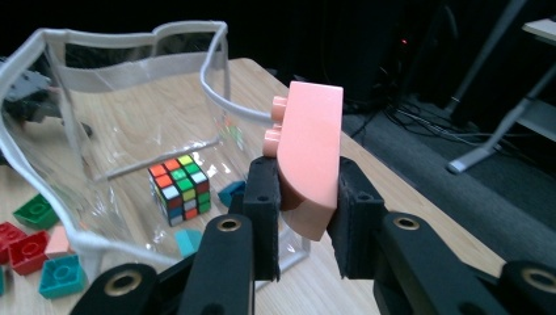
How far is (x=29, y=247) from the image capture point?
0.29 meters

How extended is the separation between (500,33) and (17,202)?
2.31m

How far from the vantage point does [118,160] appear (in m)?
0.42

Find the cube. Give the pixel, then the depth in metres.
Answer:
(178, 189), 0.327 metres

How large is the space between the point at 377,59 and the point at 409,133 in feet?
1.71

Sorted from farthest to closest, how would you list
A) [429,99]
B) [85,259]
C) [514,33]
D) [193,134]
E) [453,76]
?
1. [429,99]
2. [453,76]
3. [514,33]
4. [193,134]
5. [85,259]

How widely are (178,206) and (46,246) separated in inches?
5.37

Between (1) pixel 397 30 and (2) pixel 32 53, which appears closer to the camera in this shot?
(2) pixel 32 53

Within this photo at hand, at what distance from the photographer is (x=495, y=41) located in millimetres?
1741

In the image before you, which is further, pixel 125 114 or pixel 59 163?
pixel 125 114

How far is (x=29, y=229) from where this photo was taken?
0.32 m

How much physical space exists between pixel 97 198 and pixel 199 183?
148mm

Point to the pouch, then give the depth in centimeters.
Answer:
(123,104), 52.7 centimeters

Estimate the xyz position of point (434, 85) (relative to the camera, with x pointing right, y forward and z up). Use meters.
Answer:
(1.146, 2.061, 0.527)

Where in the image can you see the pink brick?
[308, 158]

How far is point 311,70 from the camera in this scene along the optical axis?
5.981 ft

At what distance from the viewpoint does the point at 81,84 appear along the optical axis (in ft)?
0.89

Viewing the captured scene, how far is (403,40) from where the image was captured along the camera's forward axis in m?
1.78

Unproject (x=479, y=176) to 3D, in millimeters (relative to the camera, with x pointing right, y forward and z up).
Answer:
(1123, 1571, -100)

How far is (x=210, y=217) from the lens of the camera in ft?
1.22
